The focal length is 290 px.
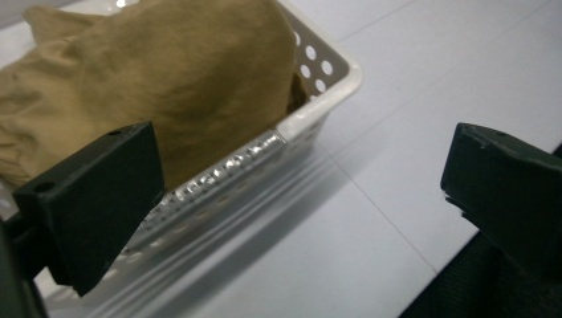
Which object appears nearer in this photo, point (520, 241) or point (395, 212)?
point (520, 241)

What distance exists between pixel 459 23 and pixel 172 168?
33.6 cm

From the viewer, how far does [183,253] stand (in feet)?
0.605

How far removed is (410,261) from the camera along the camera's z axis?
193 mm

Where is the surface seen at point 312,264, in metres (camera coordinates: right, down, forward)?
(0.020, 0.069, 0.188)

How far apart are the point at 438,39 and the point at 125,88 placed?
302 millimetres

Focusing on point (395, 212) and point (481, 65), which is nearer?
point (395, 212)

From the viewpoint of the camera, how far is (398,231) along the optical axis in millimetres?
203

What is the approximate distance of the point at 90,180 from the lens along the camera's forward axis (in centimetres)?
6.1

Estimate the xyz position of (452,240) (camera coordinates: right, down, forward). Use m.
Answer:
(0.121, 0.058, 0.203)

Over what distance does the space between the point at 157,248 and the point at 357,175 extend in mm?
147

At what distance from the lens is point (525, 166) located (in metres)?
0.062

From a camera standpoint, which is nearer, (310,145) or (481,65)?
(310,145)

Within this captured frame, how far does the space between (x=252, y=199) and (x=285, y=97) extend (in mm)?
78

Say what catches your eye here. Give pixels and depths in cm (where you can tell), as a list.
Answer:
- basket (332,80)
- cloth (165,80): 13.1 cm

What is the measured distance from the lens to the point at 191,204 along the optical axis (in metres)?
0.116

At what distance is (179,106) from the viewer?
137 mm

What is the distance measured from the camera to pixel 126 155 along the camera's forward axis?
7.2 cm
